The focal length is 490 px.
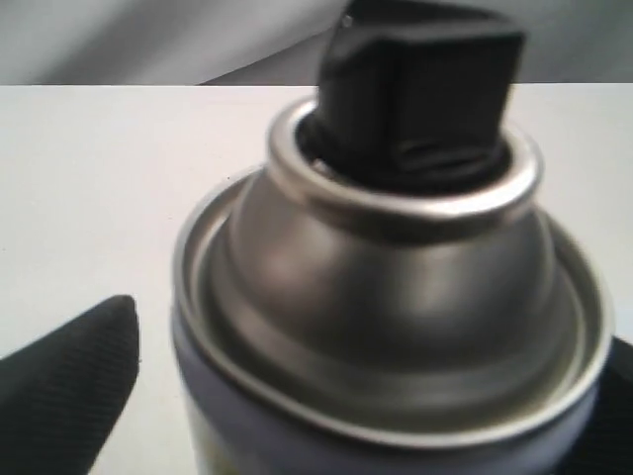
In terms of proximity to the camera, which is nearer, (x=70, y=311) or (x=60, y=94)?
(x=70, y=311)

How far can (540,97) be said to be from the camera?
0.459 m

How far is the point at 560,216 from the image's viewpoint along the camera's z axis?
30.9 cm

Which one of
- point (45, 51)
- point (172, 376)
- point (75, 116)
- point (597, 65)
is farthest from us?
point (597, 65)

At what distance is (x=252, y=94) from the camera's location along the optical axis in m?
0.433

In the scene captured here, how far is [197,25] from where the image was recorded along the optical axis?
0.606 metres

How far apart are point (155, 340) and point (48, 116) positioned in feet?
0.815

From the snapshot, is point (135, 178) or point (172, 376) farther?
point (135, 178)

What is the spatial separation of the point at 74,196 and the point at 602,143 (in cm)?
38.9

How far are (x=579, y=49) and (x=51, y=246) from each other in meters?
0.751

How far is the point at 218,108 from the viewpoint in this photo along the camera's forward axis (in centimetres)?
40.7

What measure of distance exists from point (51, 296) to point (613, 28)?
79.9cm

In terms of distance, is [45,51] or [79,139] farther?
[45,51]

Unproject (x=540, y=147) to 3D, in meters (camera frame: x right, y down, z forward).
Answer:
(0.175, -0.052, 0.380)

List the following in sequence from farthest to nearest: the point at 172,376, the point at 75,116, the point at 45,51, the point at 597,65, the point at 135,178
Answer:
the point at 597,65 → the point at 45,51 → the point at 75,116 → the point at 135,178 → the point at 172,376

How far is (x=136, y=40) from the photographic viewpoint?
1.980 ft

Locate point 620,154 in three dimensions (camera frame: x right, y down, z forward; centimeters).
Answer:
(23.5, -4.7, 37.8)

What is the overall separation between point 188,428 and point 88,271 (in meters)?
0.105

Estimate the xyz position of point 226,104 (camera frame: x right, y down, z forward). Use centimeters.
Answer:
(-7.5, -9.4, 41.3)

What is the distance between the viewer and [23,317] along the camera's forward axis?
0.221 m

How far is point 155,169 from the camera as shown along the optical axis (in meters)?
0.325

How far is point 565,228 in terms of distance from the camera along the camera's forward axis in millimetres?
296

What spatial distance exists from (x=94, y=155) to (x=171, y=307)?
0.159 m
